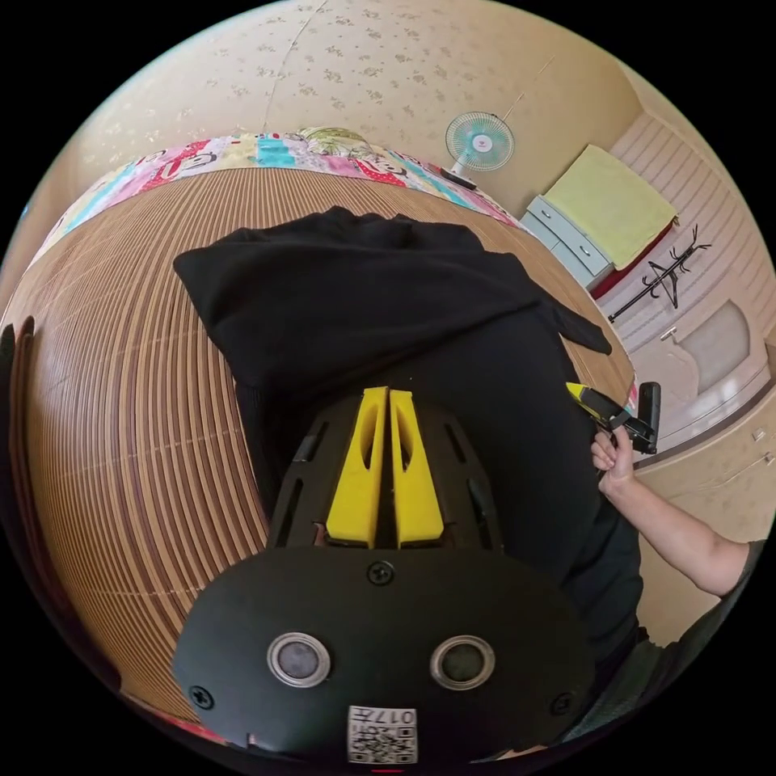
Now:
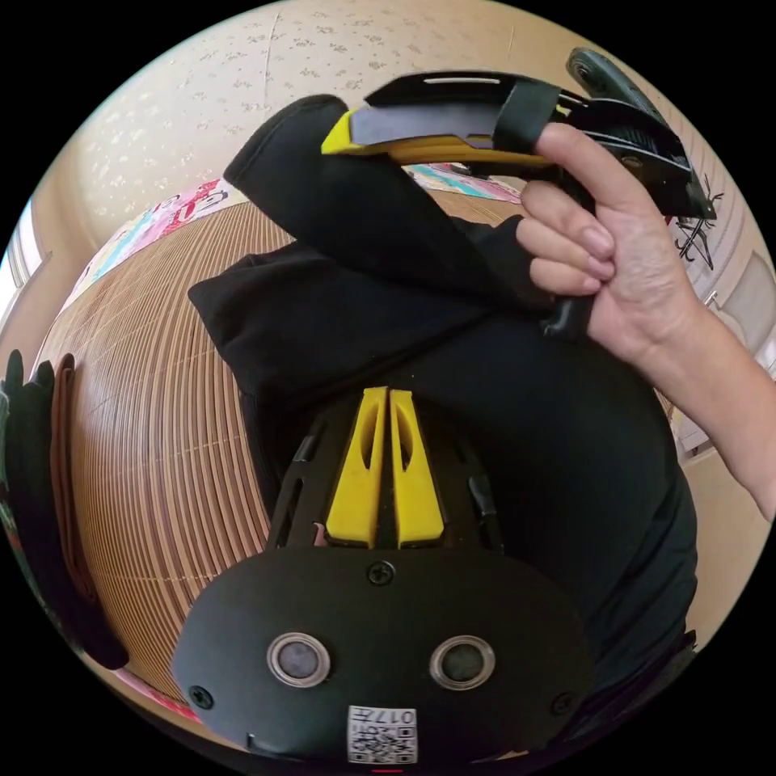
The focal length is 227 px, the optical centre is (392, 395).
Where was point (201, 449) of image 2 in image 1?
[184, 445]
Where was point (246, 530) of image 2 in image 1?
[241, 535]
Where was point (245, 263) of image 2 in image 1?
[238, 237]
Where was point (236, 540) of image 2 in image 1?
[229, 546]
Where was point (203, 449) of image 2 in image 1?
[186, 445]
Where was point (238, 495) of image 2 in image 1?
[230, 498]
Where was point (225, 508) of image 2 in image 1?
[216, 512]
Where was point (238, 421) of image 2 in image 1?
[226, 415]
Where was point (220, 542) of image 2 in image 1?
[211, 550]
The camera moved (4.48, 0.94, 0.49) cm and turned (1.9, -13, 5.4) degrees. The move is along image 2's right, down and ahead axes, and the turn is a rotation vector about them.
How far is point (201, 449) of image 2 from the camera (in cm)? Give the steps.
In image 1: (184, 445)
Lens distortion: too large to triangulate
Depth by eye ~ 15.5 cm
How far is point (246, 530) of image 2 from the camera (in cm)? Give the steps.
In image 1: (241, 535)
Lens distortion: too large to triangulate
Depth by eye ~ 13.7 cm
